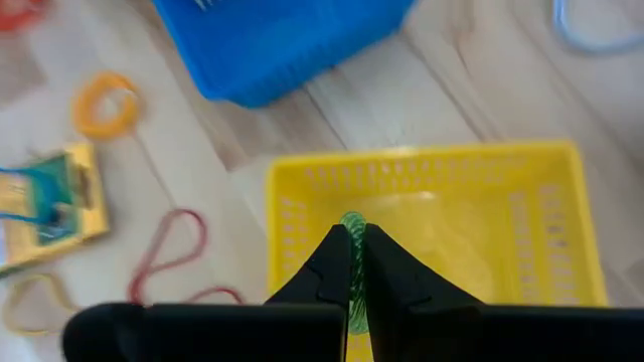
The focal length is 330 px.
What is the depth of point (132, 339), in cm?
3.5
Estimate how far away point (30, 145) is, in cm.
24.8
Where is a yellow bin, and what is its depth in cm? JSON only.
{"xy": [523, 236], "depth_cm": 19.0}
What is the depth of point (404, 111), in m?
0.225
